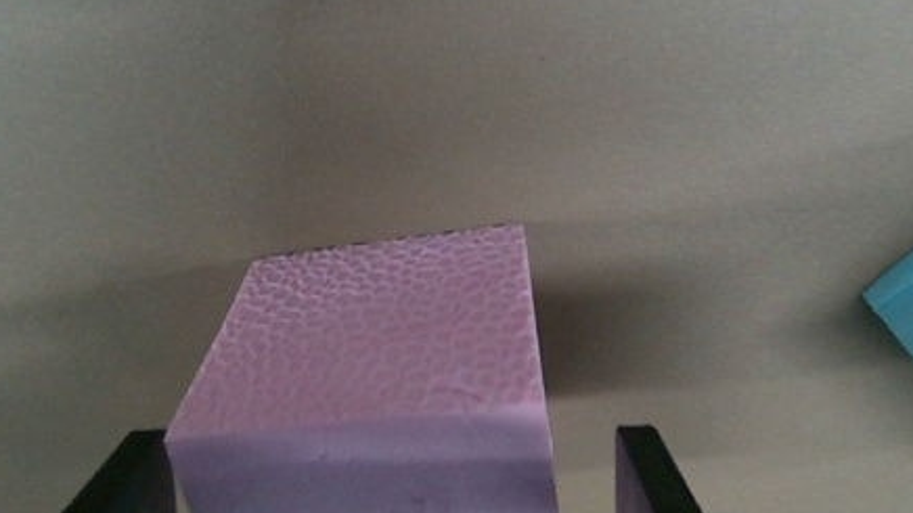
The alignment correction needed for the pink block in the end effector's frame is 0.4 centimeters left and 2.0 centimeters up.
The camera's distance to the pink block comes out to 12.4 centimeters.
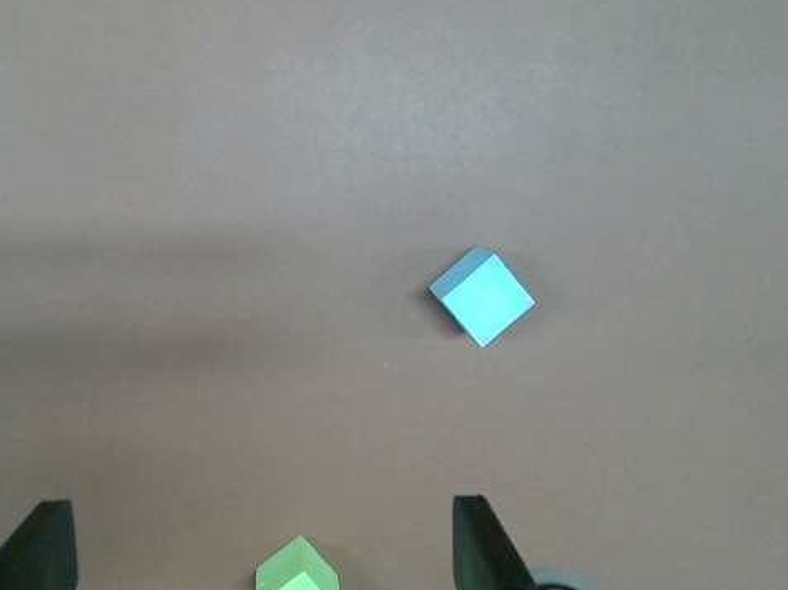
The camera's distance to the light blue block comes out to 55.5 centimeters.
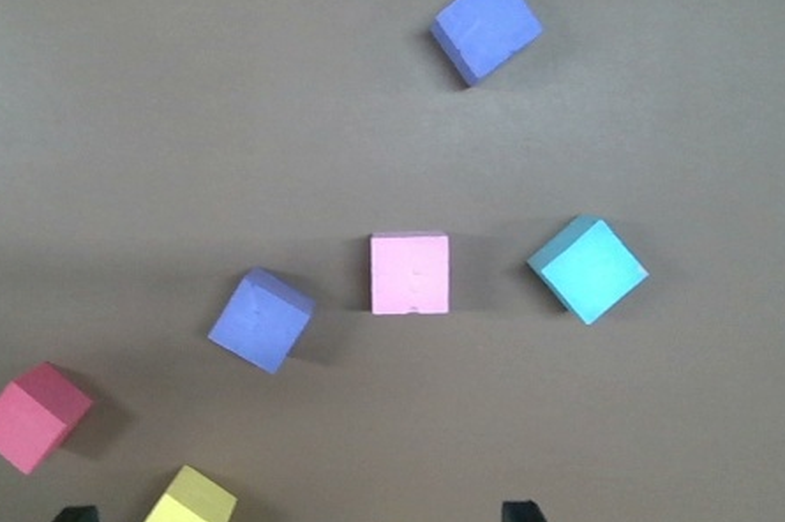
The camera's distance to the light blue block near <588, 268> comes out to 52.7 centimeters.
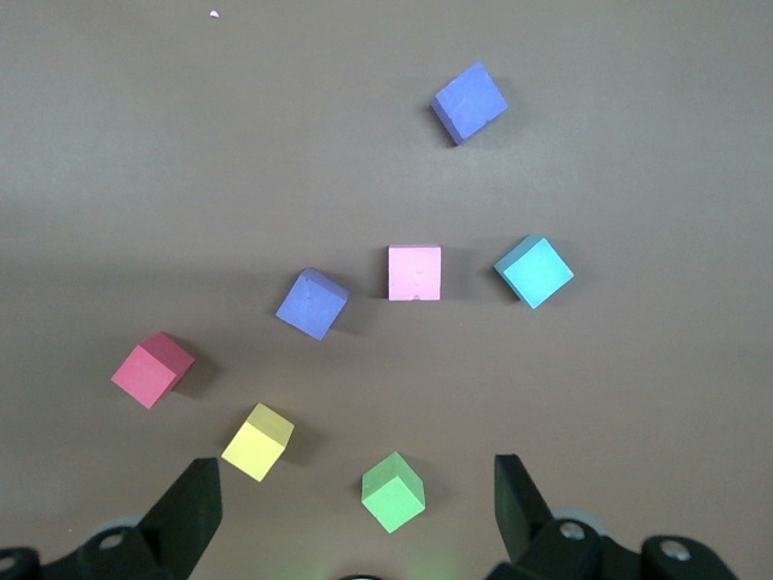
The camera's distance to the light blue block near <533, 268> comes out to 53.4 centimeters.
